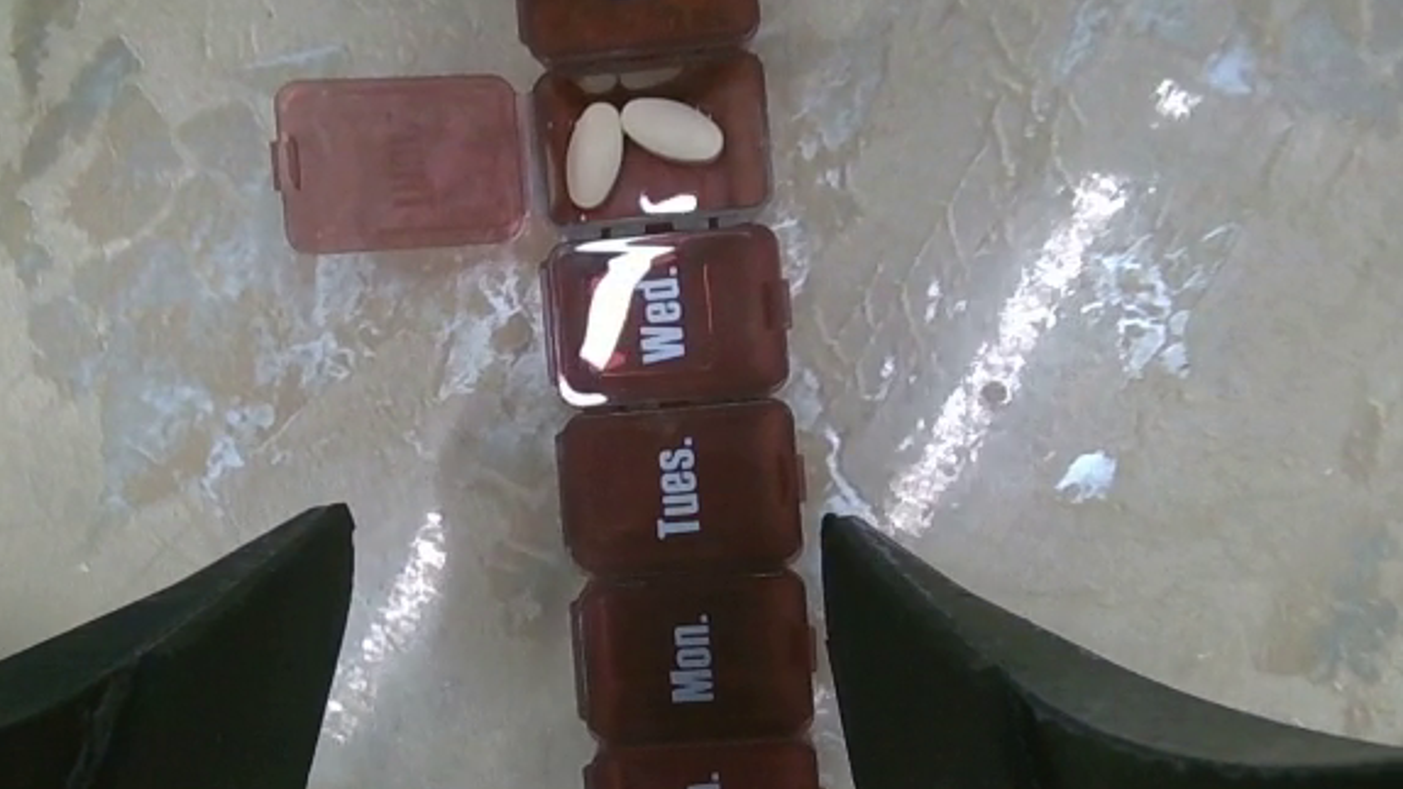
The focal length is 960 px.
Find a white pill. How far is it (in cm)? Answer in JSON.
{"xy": [673, 130], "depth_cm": 16.2}
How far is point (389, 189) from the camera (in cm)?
15.4
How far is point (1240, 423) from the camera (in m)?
0.173
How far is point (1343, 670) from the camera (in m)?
0.173
